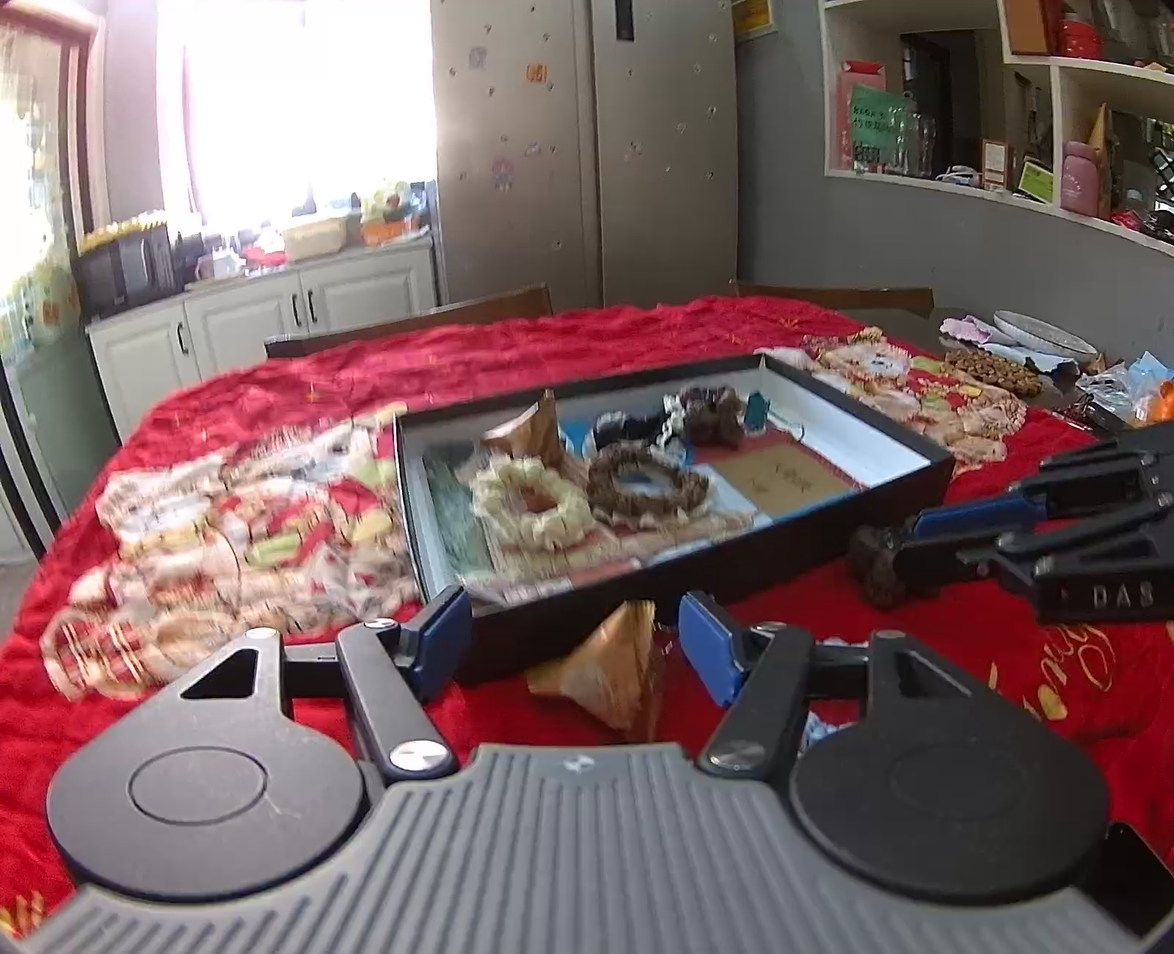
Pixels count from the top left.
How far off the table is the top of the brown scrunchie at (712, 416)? 0.038 metres
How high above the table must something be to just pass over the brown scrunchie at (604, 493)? 0.025 metres
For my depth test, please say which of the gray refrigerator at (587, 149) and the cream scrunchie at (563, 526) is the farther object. The gray refrigerator
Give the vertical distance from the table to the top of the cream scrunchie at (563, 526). 0.031 metres
